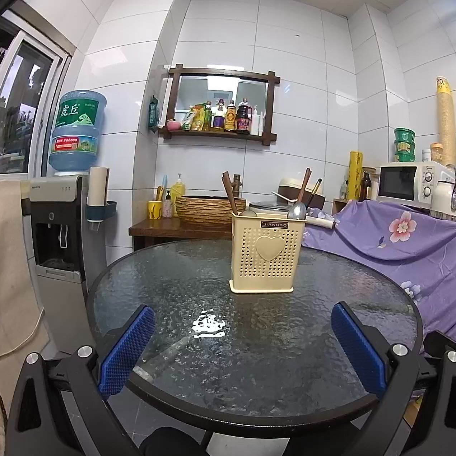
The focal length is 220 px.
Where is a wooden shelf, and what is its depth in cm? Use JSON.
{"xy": [220, 133], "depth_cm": 126.3}
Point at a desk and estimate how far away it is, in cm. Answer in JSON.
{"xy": [279, 359], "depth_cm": 25.9}
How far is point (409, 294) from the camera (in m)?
0.650
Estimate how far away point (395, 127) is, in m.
1.098
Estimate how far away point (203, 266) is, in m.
0.581
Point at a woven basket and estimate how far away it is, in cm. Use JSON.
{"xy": [209, 208], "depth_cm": 102.6}
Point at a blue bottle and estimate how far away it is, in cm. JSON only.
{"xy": [77, 131], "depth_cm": 66.5}
